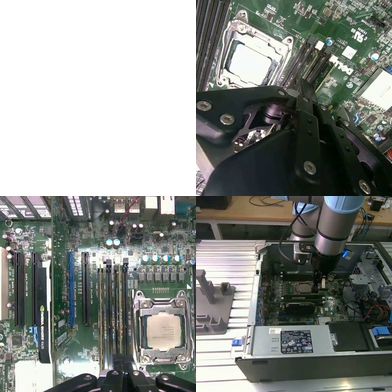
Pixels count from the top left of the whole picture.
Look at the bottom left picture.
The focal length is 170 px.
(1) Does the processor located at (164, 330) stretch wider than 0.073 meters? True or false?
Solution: False.
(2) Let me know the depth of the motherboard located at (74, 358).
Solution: Somewhere near 0.207 meters.
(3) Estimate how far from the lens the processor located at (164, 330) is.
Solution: Roughly 0.205 meters from the viewpoint.
